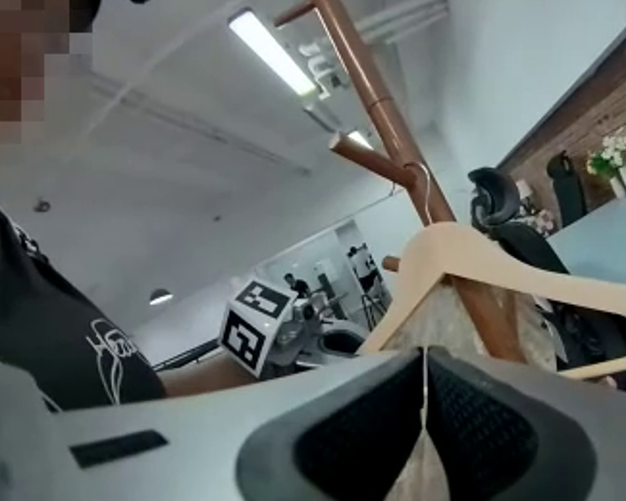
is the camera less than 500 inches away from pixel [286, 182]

yes

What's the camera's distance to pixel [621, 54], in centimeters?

approx. 55.3 centimeters

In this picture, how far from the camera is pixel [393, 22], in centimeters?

approx. 185.2 centimeters

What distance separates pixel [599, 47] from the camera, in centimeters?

approx. 58.1 centimeters

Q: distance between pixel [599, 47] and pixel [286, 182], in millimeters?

approx. 5579 millimeters

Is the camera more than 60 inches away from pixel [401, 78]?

yes

